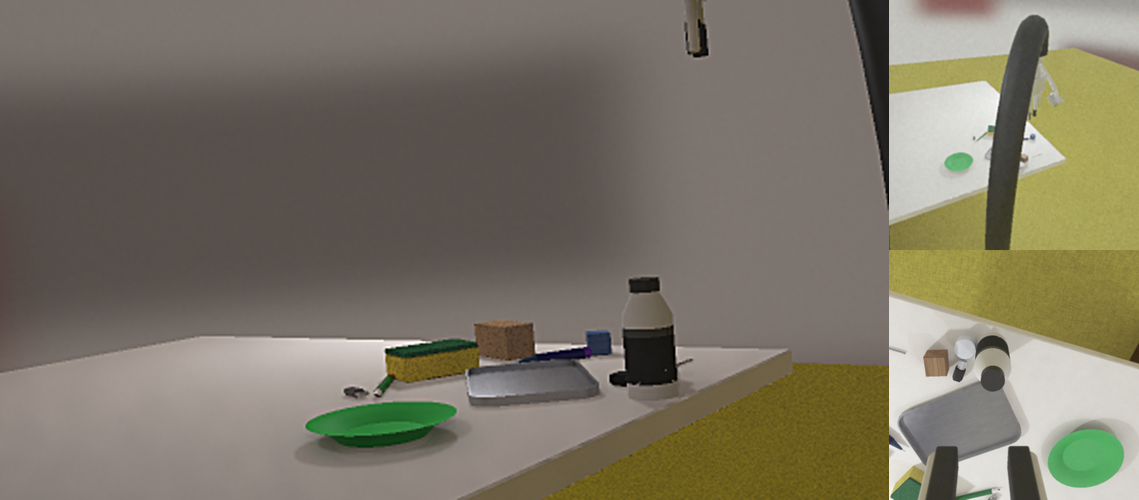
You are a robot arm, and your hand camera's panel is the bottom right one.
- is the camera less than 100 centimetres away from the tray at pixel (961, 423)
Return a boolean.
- true
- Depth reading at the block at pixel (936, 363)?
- approx. 42.8 centimetres
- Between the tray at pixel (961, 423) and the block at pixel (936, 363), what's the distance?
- approx. 13.7 centimetres
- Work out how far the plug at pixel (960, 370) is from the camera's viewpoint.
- approx. 45.7 centimetres
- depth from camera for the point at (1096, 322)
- approx. 129.9 centimetres
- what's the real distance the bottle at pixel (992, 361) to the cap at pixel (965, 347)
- approx. 9.0 centimetres
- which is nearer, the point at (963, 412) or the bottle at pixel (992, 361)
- the bottle at pixel (992, 361)
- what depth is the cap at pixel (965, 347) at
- approx. 43.6 centimetres
